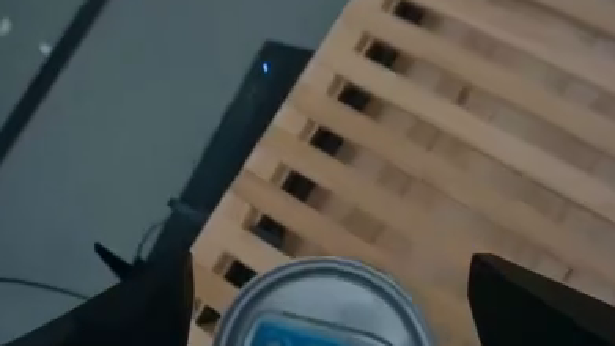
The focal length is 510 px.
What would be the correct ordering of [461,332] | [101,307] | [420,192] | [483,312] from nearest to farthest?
[101,307], [483,312], [461,332], [420,192]

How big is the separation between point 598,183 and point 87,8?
1.59 meters

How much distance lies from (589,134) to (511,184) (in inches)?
1.65

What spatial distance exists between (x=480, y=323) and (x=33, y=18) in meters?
1.76

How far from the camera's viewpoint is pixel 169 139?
4.549 feet

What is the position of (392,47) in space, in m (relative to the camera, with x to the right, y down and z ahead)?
(0.044, -0.065, 0.268)

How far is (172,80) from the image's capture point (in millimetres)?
1422

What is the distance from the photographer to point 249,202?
26.1 cm

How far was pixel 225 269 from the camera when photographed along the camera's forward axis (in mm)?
257

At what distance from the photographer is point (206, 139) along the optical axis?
1.37 meters

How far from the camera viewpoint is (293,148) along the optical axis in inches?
10.38

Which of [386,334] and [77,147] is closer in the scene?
[386,334]

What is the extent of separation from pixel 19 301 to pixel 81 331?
1533 millimetres

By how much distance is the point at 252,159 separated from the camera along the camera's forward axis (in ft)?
0.87

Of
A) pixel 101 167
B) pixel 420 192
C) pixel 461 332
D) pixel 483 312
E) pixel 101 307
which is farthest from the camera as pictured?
pixel 101 167

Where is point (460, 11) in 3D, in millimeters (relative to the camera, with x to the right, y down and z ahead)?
(78, -82, 265)

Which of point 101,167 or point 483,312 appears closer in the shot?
point 483,312

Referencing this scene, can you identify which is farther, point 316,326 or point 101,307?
point 316,326

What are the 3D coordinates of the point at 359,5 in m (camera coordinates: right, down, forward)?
(0.027, -0.089, 0.274)

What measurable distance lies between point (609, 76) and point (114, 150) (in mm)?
1348

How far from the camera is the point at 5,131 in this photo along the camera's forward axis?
1.48 metres

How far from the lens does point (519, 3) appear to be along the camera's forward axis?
0.871ft

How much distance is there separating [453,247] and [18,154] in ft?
4.99
